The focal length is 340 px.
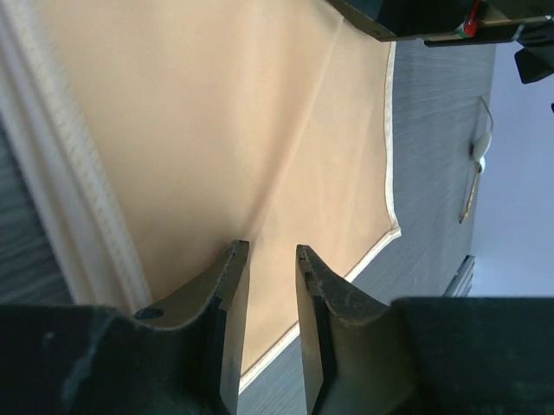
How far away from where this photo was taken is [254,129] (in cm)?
15.3

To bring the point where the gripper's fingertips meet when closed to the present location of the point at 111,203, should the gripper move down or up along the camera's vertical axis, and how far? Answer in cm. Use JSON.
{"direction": "up", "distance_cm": 2.0}

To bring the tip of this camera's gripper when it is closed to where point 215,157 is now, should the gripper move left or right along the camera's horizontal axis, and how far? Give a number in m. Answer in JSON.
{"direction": "left", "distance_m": 0.022}

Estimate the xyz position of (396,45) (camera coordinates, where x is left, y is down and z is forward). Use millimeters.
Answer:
(-92, -126, 259)

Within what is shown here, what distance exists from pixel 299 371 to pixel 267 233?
10.6cm

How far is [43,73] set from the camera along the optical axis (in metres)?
0.089

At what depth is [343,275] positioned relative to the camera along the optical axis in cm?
24.5

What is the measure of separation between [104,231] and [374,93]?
20.3cm

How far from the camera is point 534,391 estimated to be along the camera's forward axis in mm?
29

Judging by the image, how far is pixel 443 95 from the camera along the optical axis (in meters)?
0.377

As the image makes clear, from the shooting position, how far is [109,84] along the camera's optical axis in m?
0.102

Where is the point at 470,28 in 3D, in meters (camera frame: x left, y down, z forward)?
(-0.092, -0.086, 0.160)

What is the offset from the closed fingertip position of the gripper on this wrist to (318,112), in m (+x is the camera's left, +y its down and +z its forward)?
(-0.027, -0.073, 0.042)

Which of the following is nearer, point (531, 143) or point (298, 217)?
point (298, 217)

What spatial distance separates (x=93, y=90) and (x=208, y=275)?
2.54 inches

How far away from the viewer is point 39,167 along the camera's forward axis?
91 mm

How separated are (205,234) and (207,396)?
0.077m

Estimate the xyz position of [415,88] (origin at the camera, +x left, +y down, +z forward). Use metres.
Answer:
(-0.123, -0.108, 0.303)

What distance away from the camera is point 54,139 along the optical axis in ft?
0.306

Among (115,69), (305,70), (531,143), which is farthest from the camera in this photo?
(531,143)

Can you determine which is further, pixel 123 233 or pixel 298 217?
pixel 298 217

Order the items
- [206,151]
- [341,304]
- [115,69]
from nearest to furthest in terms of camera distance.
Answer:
[341,304], [115,69], [206,151]

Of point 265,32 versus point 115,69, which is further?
point 265,32

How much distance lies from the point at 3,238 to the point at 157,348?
0.231 ft

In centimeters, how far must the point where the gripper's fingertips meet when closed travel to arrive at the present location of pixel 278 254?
3.2

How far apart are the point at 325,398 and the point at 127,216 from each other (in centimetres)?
8.2

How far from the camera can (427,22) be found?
172 millimetres
